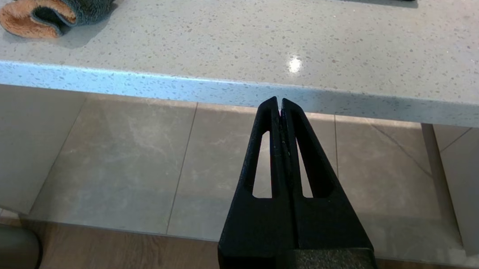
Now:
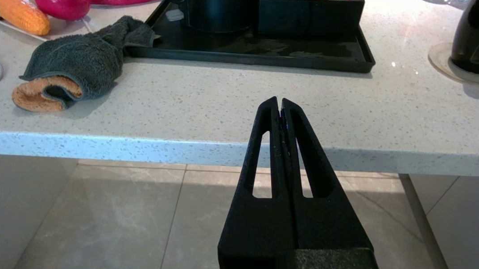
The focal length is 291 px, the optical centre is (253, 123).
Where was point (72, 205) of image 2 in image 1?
[92, 124]
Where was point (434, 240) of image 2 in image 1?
[443, 176]
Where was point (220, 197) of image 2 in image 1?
[233, 123]
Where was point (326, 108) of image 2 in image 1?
[359, 44]
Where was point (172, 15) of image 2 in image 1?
out of view
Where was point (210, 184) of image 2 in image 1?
[224, 110]
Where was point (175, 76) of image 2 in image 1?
out of view
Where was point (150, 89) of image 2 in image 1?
[154, 13]
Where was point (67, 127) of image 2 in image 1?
[64, 57]
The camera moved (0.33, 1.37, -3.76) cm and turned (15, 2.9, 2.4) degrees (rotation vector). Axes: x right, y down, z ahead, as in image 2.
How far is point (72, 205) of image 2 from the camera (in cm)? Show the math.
In image 1: (92, 124)
Lens distortion: small
With the camera's turn undone = (92, 124) rotated by (-15, -2.9, -2.4) degrees = (67, 211)
Disparity in y = 211 - 205 = 6 px, too small to triangulate
Depth ≈ 124.2 cm
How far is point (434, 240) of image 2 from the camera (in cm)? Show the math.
In image 1: (443, 176)
Lens distortion: small
With the camera's turn undone = (443, 176) rotated by (-15, -2.9, -2.4) degrees = (441, 249)
Disparity in y = 249 - 240 = 9 px, too small to triangulate
Depth ≈ 114.2 cm
